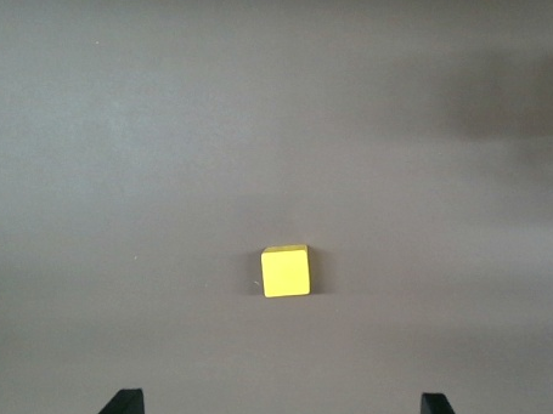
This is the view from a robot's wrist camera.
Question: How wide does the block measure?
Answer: About 4.9cm.

